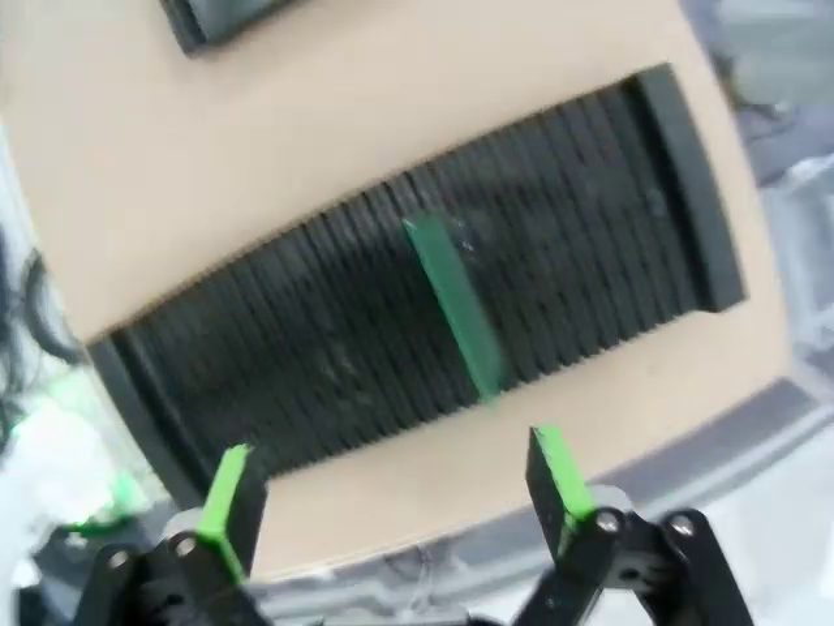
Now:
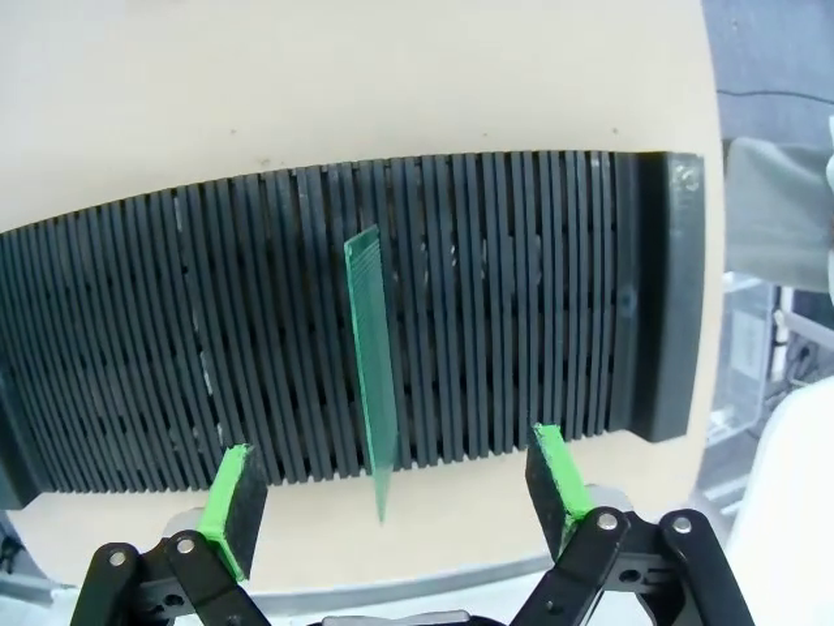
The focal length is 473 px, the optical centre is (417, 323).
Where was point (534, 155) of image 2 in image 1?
[537, 116]
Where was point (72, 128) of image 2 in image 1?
[185, 213]
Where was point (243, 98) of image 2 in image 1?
[308, 150]
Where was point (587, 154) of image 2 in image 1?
[578, 99]
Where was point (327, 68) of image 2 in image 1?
[360, 107]
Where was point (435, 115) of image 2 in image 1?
[453, 112]
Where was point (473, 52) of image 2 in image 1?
[462, 54]
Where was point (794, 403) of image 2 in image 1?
out of view
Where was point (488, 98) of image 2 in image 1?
[487, 84]
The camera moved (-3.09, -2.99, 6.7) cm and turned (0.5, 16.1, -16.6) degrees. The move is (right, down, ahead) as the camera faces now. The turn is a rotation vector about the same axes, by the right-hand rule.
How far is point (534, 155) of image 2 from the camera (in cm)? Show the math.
Match in image 1: (537, 116)
Lens distortion: too large to triangulate
Depth ≈ 24.2 cm
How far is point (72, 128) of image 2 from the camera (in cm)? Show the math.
Match in image 1: (185, 213)
Lens distortion: too large to triangulate
Depth ≈ 21.4 cm
